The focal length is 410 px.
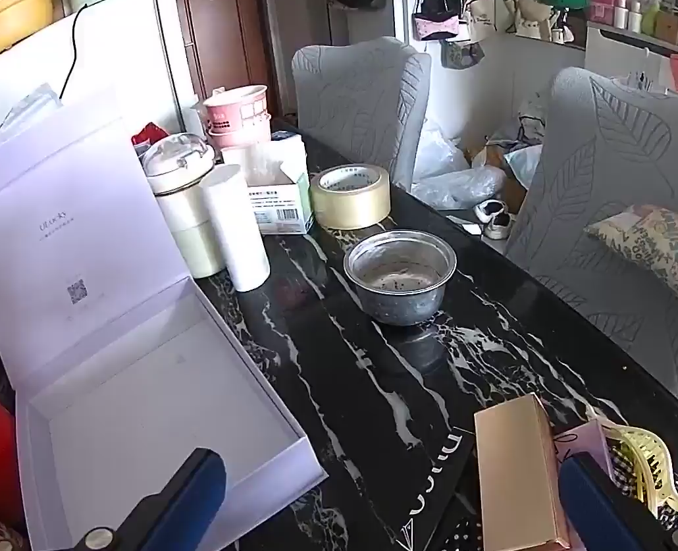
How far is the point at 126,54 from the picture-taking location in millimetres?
765

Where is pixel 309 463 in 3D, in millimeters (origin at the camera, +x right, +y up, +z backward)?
(-21, -119, -239)

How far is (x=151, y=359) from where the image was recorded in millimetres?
372

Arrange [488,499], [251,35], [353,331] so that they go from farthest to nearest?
[251,35], [353,331], [488,499]

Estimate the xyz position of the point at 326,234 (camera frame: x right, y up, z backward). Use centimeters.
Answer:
(-1.6, 5.2, -51.0)

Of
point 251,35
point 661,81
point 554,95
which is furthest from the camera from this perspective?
point 251,35

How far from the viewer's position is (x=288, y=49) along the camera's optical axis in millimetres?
3158

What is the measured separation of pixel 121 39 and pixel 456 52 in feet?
5.366

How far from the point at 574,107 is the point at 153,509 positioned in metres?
0.605

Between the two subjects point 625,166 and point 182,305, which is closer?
point 182,305

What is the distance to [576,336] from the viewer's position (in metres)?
0.325

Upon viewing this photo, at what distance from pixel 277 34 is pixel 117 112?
346.1 cm

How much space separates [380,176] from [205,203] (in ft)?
0.773

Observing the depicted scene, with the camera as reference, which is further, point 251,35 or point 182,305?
point 251,35

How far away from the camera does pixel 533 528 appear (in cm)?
16.6

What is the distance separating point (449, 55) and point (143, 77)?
5.154 ft

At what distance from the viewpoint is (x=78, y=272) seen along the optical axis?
0.342 metres

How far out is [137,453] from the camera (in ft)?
0.942

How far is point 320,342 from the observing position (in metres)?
0.364

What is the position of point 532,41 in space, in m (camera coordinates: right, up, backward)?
(0.983, 1.326, -1.760)

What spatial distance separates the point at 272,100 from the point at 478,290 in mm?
3836

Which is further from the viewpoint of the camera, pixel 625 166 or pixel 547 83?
pixel 547 83

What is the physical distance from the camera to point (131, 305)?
0.349 meters
